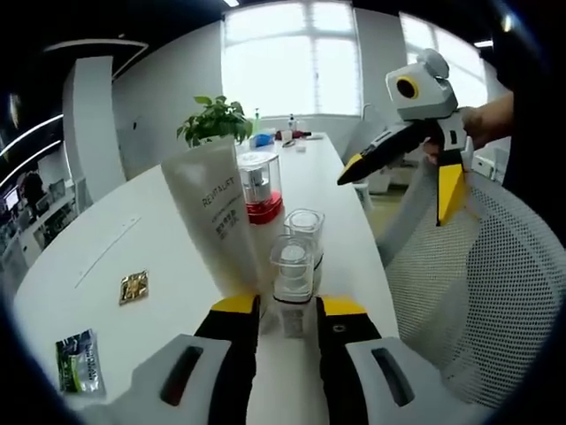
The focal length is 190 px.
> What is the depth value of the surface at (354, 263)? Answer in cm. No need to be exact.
26 cm.
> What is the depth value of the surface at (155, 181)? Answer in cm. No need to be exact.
70 cm.
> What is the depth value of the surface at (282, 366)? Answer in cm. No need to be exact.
14 cm.
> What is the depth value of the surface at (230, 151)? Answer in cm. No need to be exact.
11 cm.
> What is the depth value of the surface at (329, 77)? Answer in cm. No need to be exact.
182 cm.
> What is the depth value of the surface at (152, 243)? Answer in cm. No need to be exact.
32 cm.
